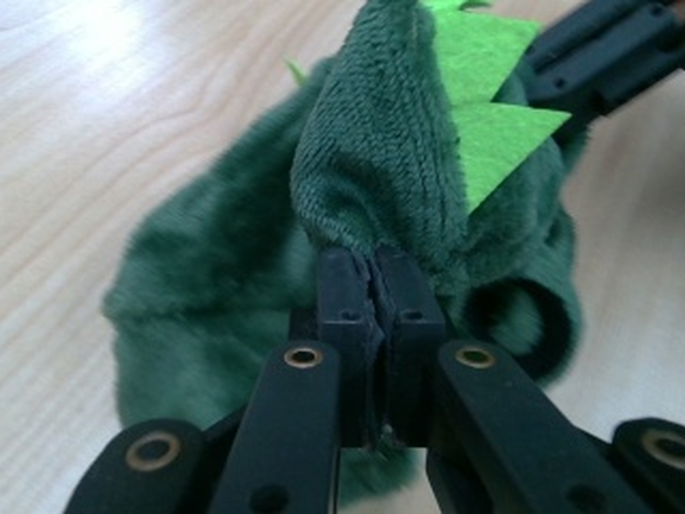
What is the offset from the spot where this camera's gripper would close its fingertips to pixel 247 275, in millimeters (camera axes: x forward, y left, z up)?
(17, 30, 2)

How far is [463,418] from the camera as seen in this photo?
6.3 cm

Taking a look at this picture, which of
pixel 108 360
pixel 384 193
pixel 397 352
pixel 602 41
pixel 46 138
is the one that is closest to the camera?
pixel 397 352

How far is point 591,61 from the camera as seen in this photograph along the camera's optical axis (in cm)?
12.7

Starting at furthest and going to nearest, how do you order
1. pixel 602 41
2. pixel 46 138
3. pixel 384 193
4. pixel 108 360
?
pixel 46 138 → pixel 108 360 → pixel 602 41 → pixel 384 193

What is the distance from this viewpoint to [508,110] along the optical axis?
0.102m

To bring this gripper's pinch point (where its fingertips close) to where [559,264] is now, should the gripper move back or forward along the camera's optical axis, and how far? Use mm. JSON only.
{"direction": "forward", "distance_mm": 34}

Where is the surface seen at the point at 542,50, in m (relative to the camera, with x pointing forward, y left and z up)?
(0.133, -0.056, 0.058)

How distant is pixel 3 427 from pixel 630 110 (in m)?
0.314

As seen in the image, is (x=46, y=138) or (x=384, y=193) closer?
(x=384, y=193)

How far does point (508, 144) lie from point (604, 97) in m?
0.053

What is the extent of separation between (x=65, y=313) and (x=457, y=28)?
157 millimetres

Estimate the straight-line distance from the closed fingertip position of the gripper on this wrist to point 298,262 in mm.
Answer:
26

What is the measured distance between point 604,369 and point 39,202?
0.234 m

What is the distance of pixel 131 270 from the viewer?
0.120 m

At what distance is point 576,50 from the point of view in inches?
5.25

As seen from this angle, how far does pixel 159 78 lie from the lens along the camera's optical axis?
8.68 inches

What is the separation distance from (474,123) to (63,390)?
15.2 centimetres

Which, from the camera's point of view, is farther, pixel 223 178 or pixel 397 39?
pixel 223 178

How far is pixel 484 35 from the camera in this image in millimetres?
108

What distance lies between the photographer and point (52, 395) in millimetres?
150

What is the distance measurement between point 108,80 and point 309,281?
161 millimetres

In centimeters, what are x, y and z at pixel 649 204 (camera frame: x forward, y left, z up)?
(22.6, -14.4, 2.5)

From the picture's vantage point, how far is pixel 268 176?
13.1 centimetres

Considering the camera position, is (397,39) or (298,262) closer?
(397,39)

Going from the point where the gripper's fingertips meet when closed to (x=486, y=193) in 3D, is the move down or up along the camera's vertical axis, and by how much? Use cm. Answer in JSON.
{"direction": "up", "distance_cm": 2.1}

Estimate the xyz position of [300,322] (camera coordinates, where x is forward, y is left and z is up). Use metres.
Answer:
(0.091, 0.008, -0.013)
